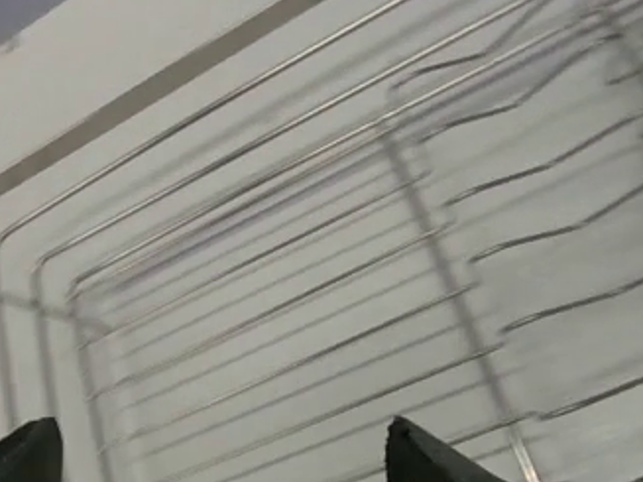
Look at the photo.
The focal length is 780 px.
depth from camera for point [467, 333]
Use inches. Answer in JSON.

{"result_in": 14.2}

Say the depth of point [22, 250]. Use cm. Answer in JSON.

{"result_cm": 48.5}

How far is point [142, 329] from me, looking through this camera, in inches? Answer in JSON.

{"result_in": 16.8}

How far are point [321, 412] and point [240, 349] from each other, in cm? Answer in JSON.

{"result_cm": 5.7}

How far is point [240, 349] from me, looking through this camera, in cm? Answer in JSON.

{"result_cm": 39.9}

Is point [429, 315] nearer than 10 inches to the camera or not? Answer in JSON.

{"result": false}

